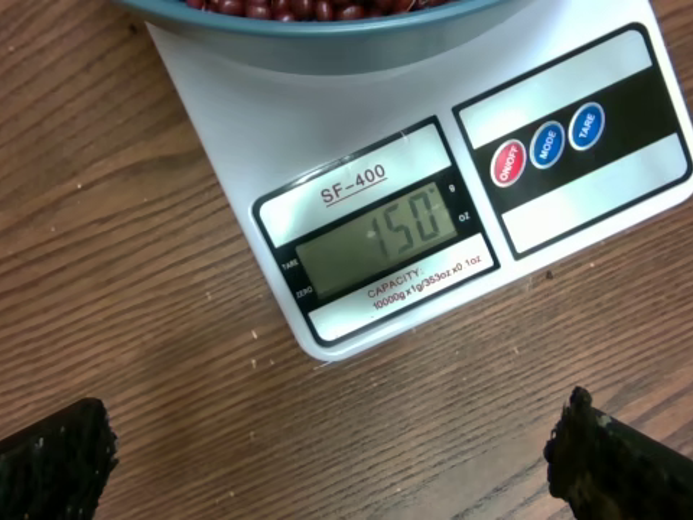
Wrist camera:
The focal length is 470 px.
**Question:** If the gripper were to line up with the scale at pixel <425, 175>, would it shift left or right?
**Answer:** My answer: right.

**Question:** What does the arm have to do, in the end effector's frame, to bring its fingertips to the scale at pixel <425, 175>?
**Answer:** It's 1.1 in to the right, 1.1 in up and 3.2 in forward in the gripper's frame.

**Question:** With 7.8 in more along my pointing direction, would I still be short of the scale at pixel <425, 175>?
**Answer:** No.

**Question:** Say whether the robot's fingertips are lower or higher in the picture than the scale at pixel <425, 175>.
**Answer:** The robot's fingertips are lower in the picture.

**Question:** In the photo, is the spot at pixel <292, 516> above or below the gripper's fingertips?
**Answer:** In the photo, the spot at pixel <292, 516> is below the gripper's fingertips.

